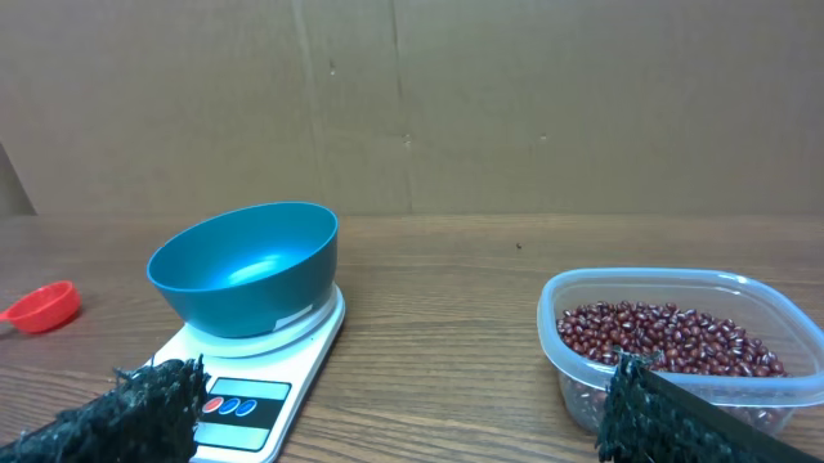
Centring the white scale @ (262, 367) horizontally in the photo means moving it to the right.
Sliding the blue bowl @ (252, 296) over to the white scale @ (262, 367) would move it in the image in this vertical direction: down.
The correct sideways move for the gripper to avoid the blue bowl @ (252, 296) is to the right.
